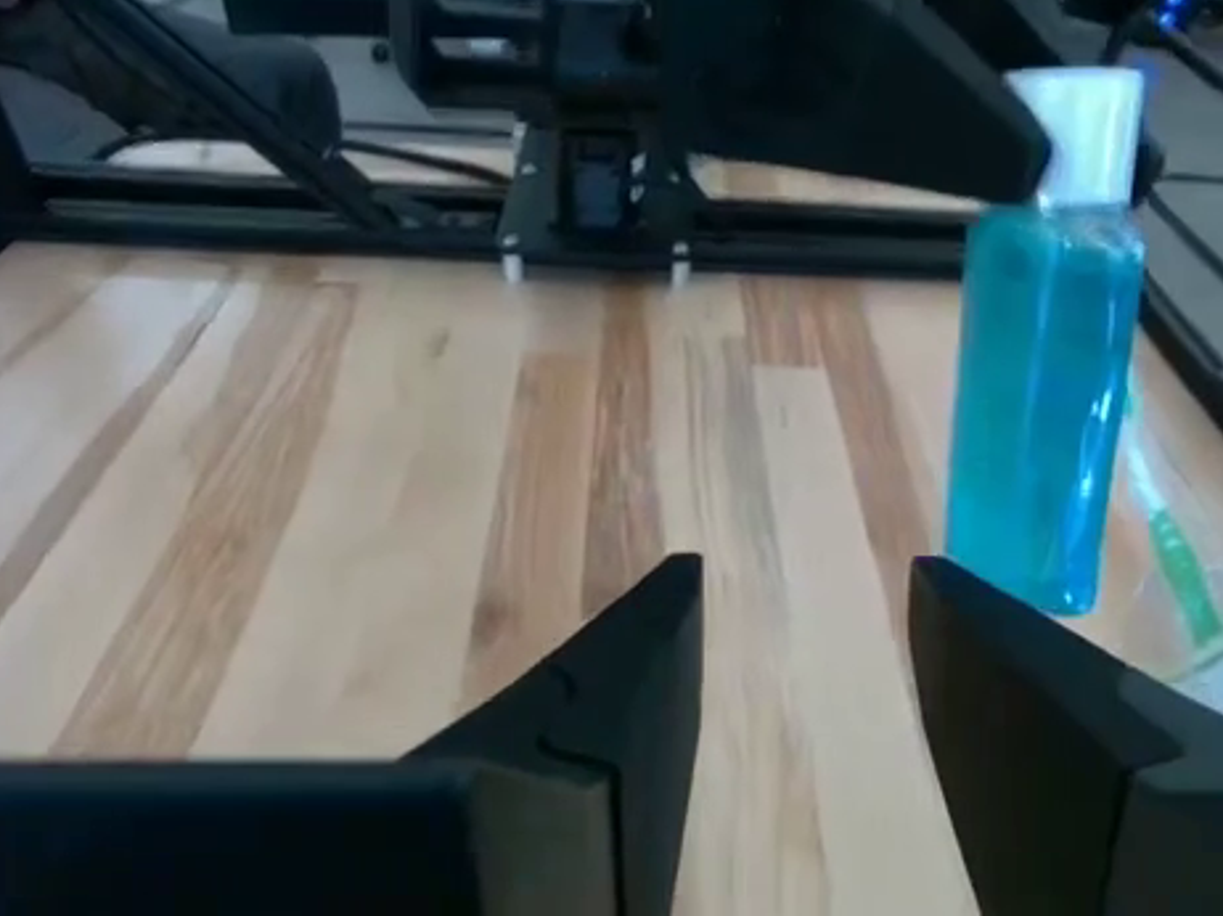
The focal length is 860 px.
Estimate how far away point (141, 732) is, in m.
0.30
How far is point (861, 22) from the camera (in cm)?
14.3
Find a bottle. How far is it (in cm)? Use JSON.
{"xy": [1052, 284], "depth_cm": 13.4}
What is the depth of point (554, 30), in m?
0.17
